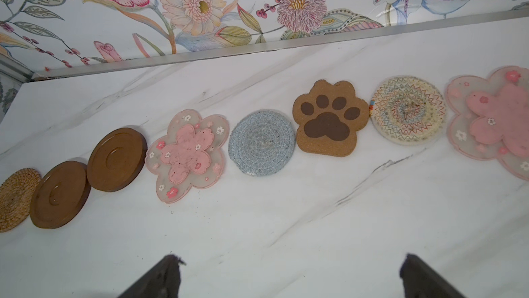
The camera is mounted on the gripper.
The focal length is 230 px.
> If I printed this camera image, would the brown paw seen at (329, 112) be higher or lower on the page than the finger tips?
Higher.
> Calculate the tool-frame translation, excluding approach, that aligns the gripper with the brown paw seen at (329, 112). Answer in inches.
Right 2.6 in; down 1.4 in.
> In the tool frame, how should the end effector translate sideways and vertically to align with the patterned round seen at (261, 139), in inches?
Left 1.5 in; down 2.9 in.
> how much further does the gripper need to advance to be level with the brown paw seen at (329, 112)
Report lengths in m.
0.269 m.
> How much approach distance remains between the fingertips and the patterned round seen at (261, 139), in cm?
25.9 cm.
